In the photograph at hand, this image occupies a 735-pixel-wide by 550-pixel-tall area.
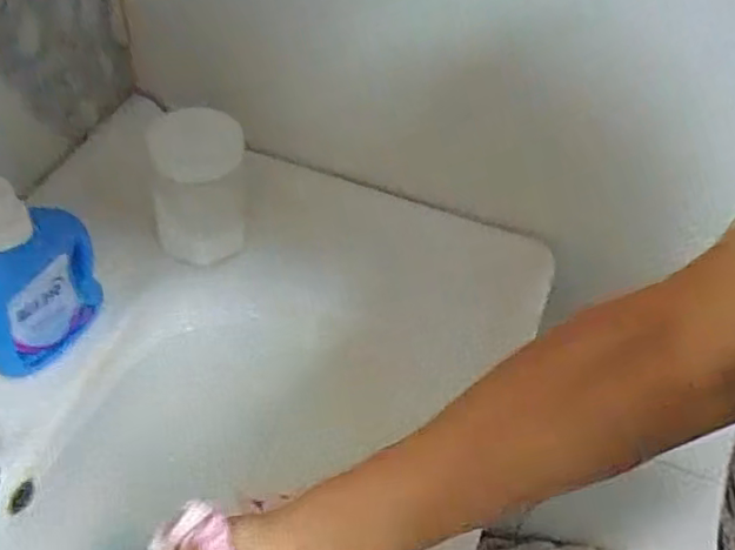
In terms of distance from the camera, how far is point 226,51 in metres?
0.752

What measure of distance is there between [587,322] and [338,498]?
0.167m

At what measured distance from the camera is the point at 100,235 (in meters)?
0.722

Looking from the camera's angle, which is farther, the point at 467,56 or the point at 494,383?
the point at 467,56

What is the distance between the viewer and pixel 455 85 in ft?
2.257

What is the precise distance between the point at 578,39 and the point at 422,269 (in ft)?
0.809

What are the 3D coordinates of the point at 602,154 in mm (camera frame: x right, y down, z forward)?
(214, -109, 689)

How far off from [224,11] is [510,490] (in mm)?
545

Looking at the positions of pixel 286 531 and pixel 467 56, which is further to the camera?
pixel 467 56

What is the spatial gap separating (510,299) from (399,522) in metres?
0.368

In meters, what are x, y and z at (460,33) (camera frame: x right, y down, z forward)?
(0.080, -0.211, 0.654)

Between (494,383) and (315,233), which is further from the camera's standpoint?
(315,233)

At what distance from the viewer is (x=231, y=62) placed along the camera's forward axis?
2.472 ft

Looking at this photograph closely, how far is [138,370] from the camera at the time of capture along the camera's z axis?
67.2 cm

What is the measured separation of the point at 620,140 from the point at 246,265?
370mm

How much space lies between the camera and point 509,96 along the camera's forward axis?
686 millimetres

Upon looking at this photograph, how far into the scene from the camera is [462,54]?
0.668m

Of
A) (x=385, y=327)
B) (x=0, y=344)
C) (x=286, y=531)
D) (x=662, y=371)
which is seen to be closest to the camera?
(x=662, y=371)

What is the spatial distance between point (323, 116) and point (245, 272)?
0.175 metres

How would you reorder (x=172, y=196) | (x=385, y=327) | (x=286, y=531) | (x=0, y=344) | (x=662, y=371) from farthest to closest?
(x=385, y=327) → (x=172, y=196) → (x=0, y=344) → (x=286, y=531) → (x=662, y=371)

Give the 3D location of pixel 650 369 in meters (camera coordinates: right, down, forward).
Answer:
(0.134, 0.045, 0.353)

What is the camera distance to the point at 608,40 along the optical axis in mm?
640

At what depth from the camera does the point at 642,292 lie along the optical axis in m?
0.378
